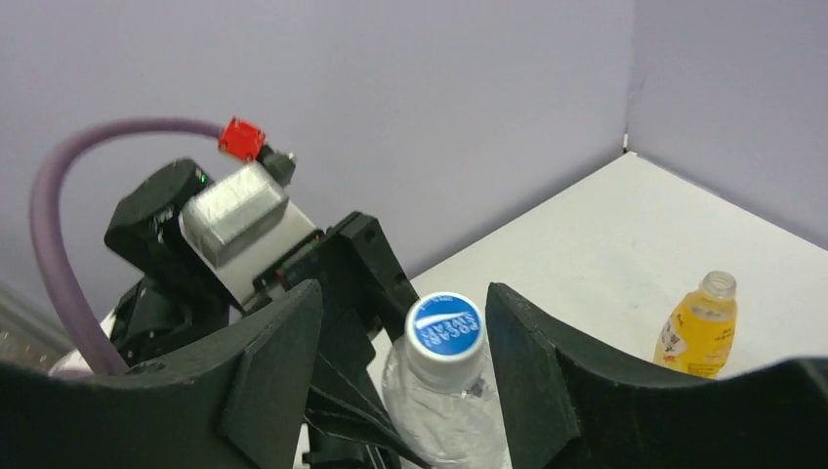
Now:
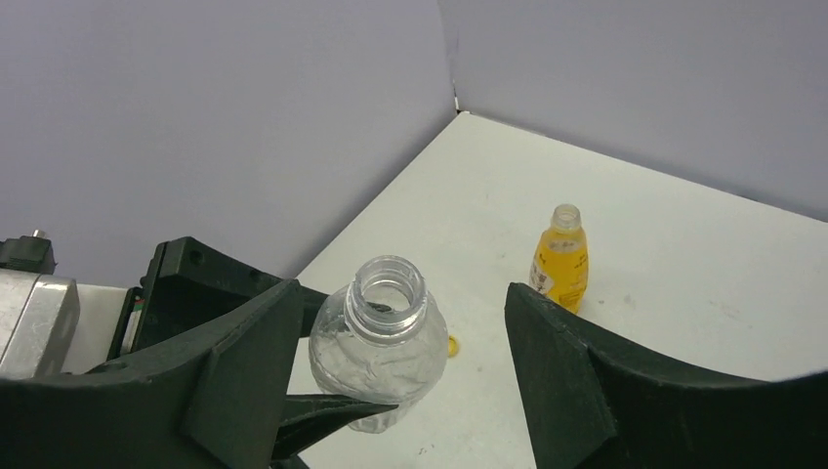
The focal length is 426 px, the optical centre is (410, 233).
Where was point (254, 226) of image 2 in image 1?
[406, 215]
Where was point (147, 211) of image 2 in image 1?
[331, 183]
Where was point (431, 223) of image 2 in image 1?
[567, 254]
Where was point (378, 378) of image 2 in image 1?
moved
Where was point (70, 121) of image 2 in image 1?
[301, 102]
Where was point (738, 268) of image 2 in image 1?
out of view
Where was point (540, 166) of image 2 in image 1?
[703, 226]
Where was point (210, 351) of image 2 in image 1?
on the gripper
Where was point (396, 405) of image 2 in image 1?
moved
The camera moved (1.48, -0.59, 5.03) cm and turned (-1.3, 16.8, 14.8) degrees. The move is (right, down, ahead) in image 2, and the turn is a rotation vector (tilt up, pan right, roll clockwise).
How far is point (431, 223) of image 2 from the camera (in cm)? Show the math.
Match in image 1: (567, 254)
Lens distortion: small
With the camera's turn undone = (567, 254) rotated by (1.3, -16.8, -14.8) degrees = (436, 221)
Disparity in x = 436 - 431 = 5 px, too small to triangulate
Depth ≈ 77.0 cm
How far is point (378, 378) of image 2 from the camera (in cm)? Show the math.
Match in image 1: it moved, so can't triangulate
Depth ≈ 19.3 cm
